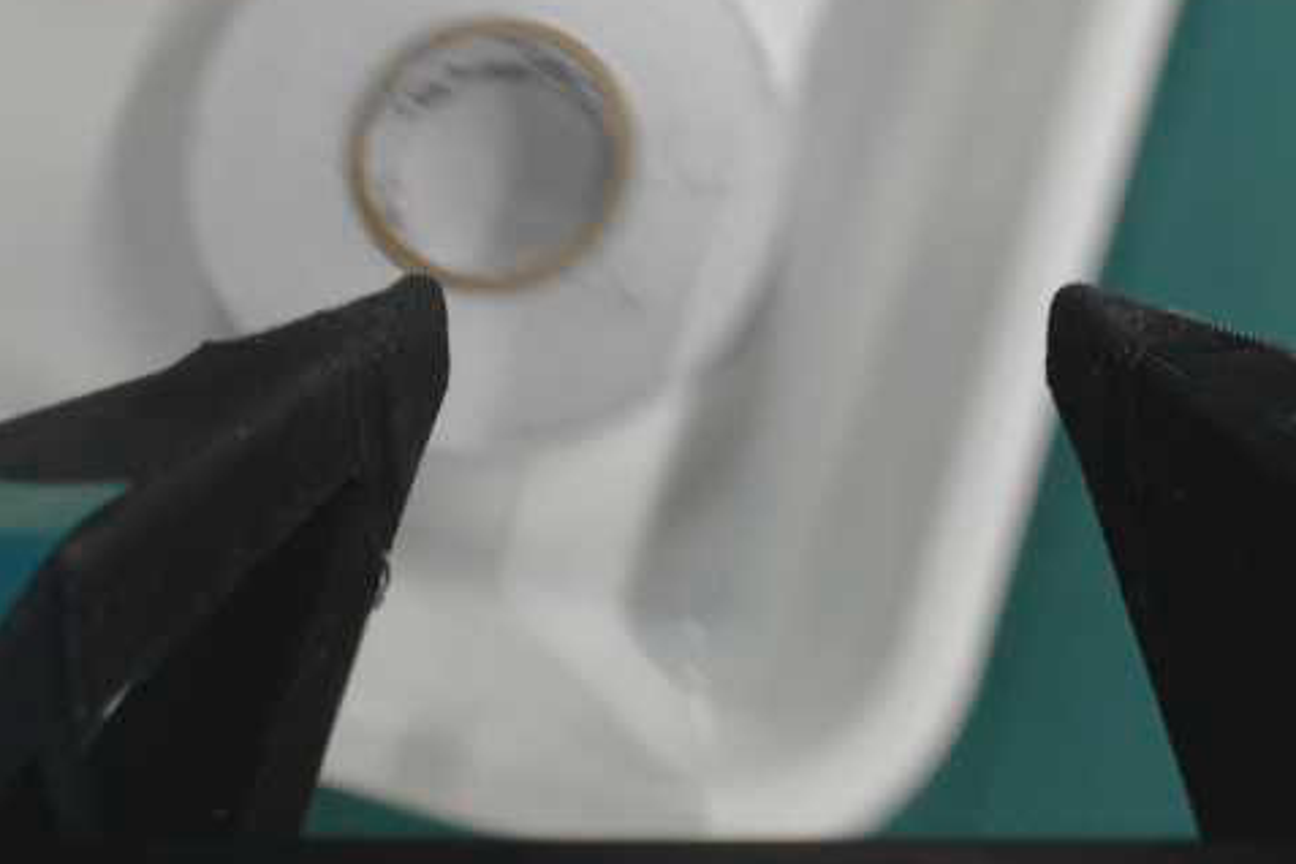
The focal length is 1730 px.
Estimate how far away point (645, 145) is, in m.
0.22
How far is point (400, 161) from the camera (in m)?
0.23
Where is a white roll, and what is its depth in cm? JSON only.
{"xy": [495, 88], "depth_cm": 23.8}
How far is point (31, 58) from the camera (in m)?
0.24
